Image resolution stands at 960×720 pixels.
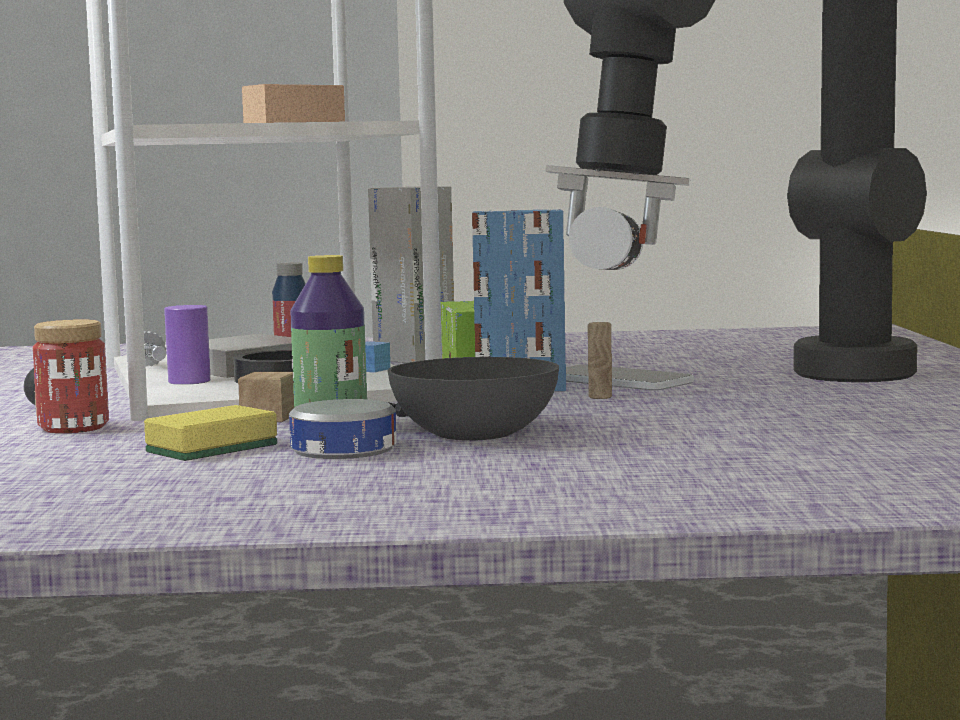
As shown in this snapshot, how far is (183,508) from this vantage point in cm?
101.4

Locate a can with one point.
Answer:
(342, 428)

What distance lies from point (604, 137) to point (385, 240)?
49.0 cm

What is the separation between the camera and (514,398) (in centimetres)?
120.3

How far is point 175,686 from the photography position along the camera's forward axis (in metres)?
2.44

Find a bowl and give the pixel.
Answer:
(474, 399)

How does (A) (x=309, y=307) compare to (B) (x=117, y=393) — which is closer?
(A) (x=309, y=307)

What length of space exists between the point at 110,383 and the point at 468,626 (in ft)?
4.09

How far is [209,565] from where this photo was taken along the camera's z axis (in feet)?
2.99

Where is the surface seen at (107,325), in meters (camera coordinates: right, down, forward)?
(-0.431, -0.040, 1.739)

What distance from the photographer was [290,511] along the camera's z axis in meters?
1.00

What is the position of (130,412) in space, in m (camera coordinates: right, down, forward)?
(-0.319, 0.048, 1.374)

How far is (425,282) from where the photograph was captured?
1.44 m

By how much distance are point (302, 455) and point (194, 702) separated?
4.265ft

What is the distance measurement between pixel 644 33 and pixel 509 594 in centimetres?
178.9

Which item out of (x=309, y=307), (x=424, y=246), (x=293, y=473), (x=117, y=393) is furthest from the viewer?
(x=117, y=393)

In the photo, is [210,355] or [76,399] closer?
[76,399]

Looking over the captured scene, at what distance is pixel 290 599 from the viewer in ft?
9.54

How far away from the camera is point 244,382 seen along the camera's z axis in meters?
1.34
